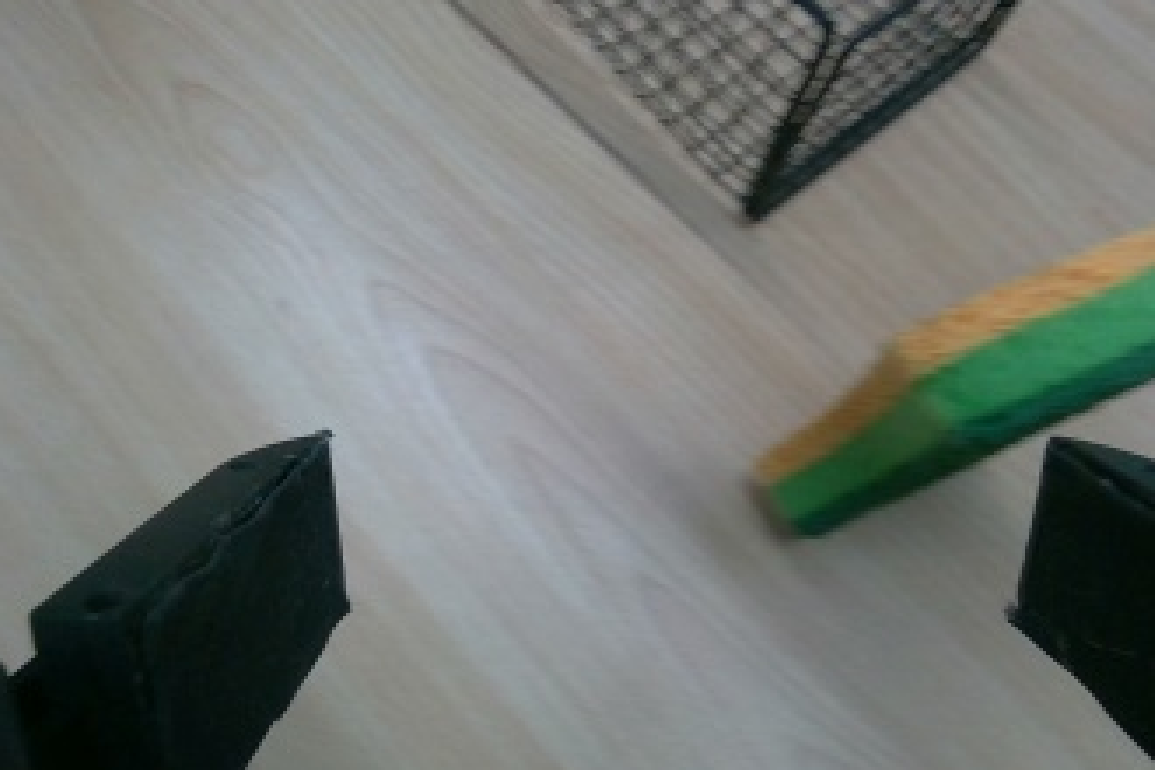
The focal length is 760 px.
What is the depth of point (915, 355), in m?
0.135
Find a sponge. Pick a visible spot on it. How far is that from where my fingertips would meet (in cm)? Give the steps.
Where the fingertips would meet: pixel (675, 460), depth ≈ 11.2 cm
Sponge: pixel (1097, 323), depth ≈ 13.4 cm
Forward = object depth - fingertip depth = 13.4 - 11.2 = 2.2 cm
Right of the fingertips ≈ 7.7 cm
Down from the fingertips ≈ -2.3 cm
Distance = sqrt(forward^2 + right^2 + down^2) = sqrt(2.2^2 + 7.7^2 + (-2.3)^2) = 8.3 cm
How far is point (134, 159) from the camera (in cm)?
23.0
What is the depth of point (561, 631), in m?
0.196
